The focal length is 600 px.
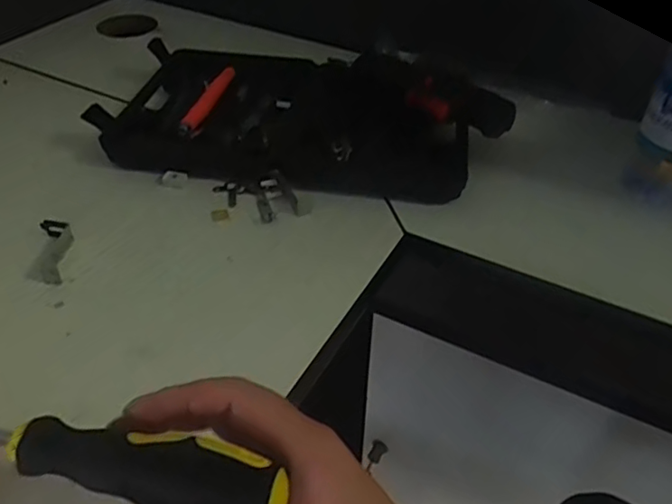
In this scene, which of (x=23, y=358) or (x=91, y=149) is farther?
(x=91, y=149)

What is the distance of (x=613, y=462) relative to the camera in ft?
1.871

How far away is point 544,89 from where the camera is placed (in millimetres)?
616

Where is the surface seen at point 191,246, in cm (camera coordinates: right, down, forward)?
(-11.8, -0.5, 49.3)

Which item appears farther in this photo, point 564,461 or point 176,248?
point 564,461

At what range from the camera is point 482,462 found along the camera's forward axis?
65.5cm

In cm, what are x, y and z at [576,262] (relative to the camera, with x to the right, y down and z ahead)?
(28.4, 1.2, 70.6)

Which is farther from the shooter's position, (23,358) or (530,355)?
(530,355)

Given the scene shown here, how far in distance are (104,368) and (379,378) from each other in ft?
1.177

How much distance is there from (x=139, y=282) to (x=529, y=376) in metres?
0.372

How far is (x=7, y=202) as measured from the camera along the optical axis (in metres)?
0.531

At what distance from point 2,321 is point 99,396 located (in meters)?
0.102

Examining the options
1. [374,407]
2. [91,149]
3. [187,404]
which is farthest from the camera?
[374,407]

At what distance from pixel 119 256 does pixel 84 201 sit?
0.278ft

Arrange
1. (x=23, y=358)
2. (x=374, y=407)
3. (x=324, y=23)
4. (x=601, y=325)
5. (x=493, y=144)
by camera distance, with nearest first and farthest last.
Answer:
(x=23, y=358) → (x=601, y=325) → (x=493, y=144) → (x=374, y=407) → (x=324, y=23)

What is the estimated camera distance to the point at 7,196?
0.538 m

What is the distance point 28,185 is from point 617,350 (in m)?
0.531

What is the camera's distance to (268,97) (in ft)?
2.096

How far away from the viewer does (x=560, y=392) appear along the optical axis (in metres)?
0.568

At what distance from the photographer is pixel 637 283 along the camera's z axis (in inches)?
26.15

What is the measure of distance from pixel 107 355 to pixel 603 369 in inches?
15.74

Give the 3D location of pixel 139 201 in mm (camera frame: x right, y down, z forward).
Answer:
(-174, -44, 530)

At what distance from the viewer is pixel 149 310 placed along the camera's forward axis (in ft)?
1.435
